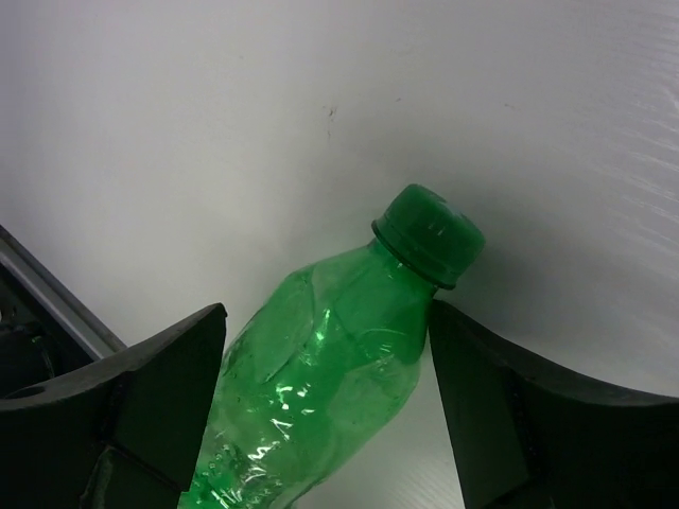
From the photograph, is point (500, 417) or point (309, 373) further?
point (309, 373)

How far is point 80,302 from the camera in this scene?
1.001 ft

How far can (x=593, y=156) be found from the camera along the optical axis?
0.11 m

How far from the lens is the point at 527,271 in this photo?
0.13 metres

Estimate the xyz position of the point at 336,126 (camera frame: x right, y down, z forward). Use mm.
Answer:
(-2, -48, 153)

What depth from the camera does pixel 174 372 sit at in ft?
0.34

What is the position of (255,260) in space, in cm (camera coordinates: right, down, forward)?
(-3.9, 0.1, 19.2)

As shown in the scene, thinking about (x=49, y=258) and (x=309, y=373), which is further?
(x=49, y=258)

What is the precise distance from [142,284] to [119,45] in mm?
131

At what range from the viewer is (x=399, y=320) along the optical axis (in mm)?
145

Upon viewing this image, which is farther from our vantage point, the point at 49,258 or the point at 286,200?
the point at 49,258

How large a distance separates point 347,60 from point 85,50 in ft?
0.57

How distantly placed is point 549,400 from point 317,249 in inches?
4.59

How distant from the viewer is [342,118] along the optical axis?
15.1cm

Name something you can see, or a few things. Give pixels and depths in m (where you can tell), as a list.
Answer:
- green bottle (319, 371)
- metal rail (54, 297): 0.319 m

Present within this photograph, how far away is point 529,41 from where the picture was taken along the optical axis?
114mm

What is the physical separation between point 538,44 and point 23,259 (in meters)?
0.39

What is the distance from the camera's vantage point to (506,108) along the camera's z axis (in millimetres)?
121
